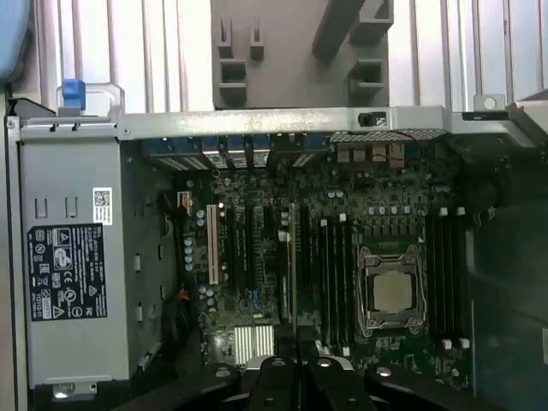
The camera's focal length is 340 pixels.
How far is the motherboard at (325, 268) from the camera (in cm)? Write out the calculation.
Physical size ≈ 31.6 cm
Opposite edges: (185, 273), (463, 264)
Apparent size = √((463 - 185)² + (273 - 264)²) = 278 px
Distance = focal length · physical size / apparent size = 340 · 31.6 / 278 = 38.6 cm
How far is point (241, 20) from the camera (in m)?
0.390
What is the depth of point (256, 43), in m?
0.368
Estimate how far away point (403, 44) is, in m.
0.406
